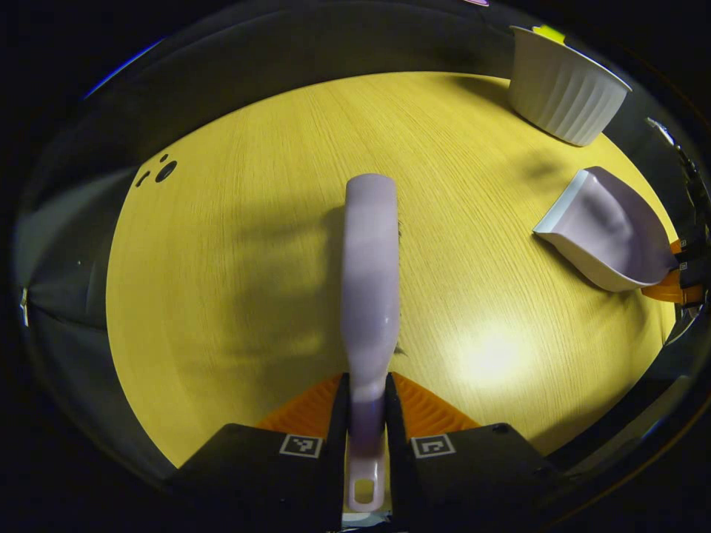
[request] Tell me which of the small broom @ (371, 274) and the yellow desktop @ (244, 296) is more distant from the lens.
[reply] The yellow desktop
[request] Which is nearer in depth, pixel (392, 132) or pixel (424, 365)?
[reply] Pixel (424, 365)
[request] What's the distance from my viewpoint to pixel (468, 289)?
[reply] 17.6 cm
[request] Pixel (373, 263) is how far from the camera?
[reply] 10.8 cm
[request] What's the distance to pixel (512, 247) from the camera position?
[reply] 18.1 cm
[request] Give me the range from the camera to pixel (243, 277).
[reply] 19.9 cm
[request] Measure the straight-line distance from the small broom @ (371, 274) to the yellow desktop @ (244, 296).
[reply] 13.9 cm
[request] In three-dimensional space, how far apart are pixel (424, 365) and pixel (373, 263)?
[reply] 11.3 cm
